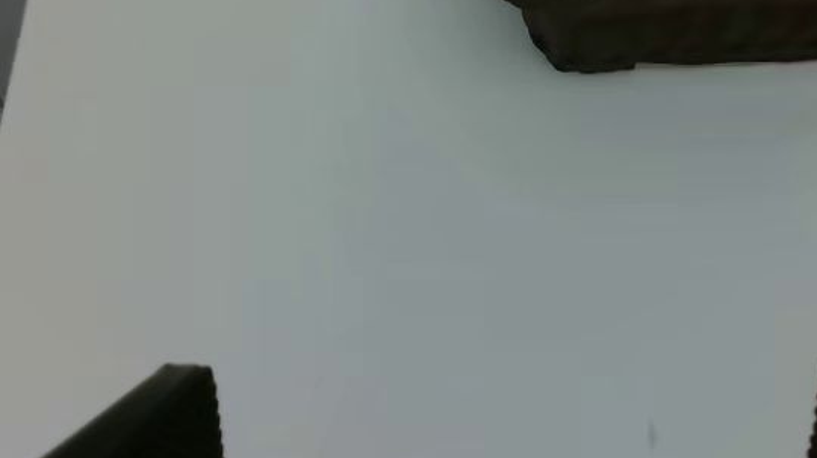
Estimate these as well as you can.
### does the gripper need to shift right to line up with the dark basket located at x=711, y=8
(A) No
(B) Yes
B

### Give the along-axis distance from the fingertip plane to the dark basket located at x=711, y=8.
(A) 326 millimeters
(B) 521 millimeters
A

